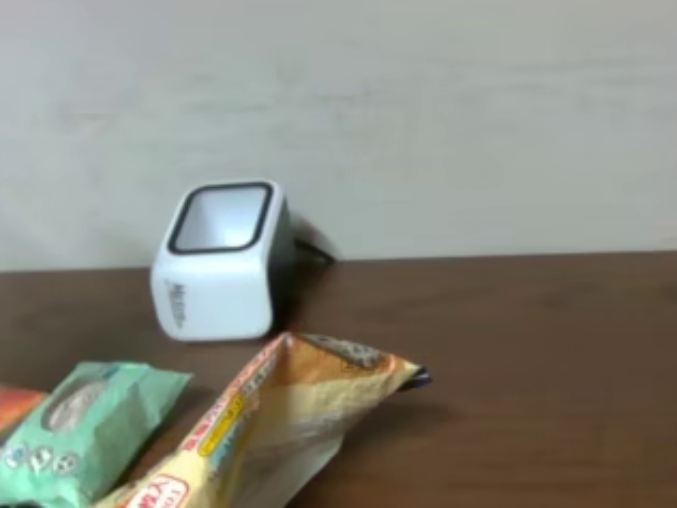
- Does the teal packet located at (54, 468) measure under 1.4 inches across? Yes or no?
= no
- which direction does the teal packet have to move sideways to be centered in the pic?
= right
